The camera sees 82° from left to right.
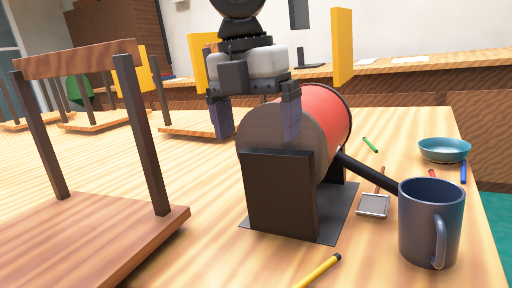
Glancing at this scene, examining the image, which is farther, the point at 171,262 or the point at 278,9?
the point at 278,9

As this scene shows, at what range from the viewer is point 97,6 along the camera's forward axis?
365.0 cm

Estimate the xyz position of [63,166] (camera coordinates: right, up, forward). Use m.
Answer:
(-0.786, -0.092, 1.198)

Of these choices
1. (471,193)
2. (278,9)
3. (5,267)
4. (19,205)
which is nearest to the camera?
(5,267)

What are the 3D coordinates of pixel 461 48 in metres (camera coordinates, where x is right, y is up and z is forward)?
(1.742, 0.810, 2.488)

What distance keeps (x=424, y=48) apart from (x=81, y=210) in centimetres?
288.8

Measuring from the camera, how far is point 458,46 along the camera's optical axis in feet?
8.178

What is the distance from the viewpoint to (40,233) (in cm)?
61.9

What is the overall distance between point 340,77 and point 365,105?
0.610m

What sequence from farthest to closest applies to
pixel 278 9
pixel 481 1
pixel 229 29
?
pixel 278 9
pixel 481 1
pixel 229 29

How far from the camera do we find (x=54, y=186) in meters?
0.750

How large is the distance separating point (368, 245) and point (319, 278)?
120 millimetres

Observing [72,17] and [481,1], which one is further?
[72,17]

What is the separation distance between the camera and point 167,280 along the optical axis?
1.674 ft

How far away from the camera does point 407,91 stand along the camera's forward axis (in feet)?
6.629

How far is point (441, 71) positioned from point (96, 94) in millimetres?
4241

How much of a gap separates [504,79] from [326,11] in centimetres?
165.5

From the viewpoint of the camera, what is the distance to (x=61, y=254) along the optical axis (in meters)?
0.538

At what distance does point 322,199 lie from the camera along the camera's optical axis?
2.267 ft

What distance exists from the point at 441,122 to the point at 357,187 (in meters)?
0.621

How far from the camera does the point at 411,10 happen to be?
2560mm

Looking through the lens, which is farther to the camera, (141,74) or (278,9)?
(278,9)

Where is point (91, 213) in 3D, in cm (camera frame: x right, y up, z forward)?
(-37.8, -16.0, 67.4)
